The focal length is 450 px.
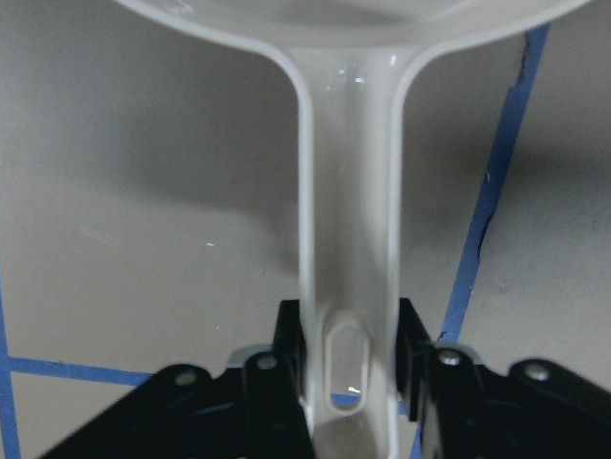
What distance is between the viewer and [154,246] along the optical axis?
220 millimetres

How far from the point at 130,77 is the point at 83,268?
9.6 centimetres

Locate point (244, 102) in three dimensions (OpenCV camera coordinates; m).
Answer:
(-0.027, -0.055, 0.196)

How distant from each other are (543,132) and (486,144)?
2.6 cm

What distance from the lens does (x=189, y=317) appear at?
0.233m

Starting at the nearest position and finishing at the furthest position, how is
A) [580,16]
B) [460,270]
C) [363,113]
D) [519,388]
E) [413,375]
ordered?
[519,388] < [413,375] < [363,113] < [580,16] < [460,270]

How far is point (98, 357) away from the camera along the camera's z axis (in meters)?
0.241

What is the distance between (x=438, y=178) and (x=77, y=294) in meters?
0.186

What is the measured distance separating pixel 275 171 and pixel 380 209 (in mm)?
63

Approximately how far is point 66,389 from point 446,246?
0.711 ft

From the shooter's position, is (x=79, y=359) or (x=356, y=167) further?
(x=79, y=359)

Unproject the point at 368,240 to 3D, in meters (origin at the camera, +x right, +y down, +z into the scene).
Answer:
(0.023, 0.004, 0.165)

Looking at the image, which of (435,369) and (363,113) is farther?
(363,113)

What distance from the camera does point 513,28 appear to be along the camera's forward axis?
0.170 m

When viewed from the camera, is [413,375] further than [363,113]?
No

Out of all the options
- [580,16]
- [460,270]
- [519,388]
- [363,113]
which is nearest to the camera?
[519,388]

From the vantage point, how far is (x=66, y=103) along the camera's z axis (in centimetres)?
19.7

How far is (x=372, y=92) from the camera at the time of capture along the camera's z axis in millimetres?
160

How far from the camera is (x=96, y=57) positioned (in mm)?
191

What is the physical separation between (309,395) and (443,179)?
0.114 metres

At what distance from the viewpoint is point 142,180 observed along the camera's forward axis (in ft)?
0.685

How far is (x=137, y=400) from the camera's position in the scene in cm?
9.6

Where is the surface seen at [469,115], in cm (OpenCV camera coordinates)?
(7.3, -5.0, 19.8)
